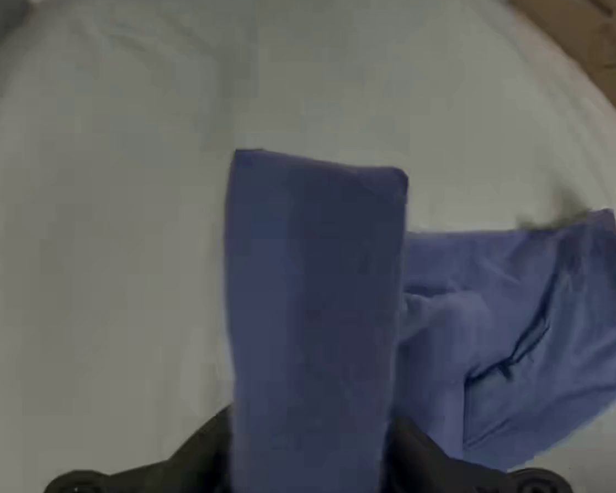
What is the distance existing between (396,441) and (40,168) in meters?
0.335

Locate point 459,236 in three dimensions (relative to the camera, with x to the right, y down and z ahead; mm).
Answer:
(117, -8, 226)

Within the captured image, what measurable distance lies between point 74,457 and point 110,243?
150 mm

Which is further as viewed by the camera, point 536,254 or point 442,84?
point 442,84

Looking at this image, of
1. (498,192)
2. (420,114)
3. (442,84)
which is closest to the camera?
(498,192)

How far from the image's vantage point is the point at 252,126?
258 mm

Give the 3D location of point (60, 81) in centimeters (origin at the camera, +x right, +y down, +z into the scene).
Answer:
(-31.0, -20.5, 27.6)

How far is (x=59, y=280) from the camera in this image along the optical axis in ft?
0.584

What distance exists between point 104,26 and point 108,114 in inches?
10.59

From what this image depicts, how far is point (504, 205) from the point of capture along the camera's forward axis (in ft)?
0.824

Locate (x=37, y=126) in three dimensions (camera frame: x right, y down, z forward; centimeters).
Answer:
(-29.5, -13.0, 24.1)

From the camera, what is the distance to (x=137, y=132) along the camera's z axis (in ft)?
0.802

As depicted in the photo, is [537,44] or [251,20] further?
[537,44]

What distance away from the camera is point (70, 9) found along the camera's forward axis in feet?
1.315

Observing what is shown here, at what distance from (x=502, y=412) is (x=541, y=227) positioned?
6.84 inches

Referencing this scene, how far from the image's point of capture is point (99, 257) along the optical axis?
0.623ft

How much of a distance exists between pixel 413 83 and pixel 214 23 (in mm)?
279

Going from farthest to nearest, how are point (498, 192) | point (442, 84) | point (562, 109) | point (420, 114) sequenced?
1. point (562, 109)
2. point (442, 84)
3. point (420, 114)
4. point (498, 192)

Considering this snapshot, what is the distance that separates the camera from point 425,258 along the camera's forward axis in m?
0.211

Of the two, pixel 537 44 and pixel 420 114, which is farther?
pixel 537 44

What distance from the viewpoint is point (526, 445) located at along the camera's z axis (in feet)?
0.549

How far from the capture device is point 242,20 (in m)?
0.356

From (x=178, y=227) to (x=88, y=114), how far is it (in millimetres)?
186
